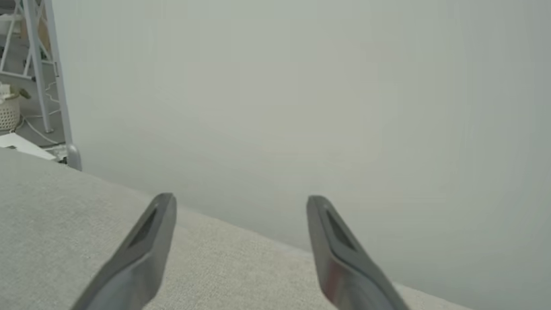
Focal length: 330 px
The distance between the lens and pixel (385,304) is 72 millimeters.
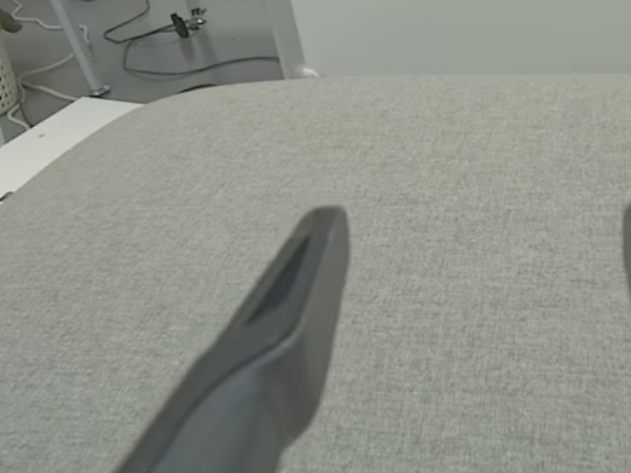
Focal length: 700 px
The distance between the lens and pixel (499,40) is 651 millimeters.
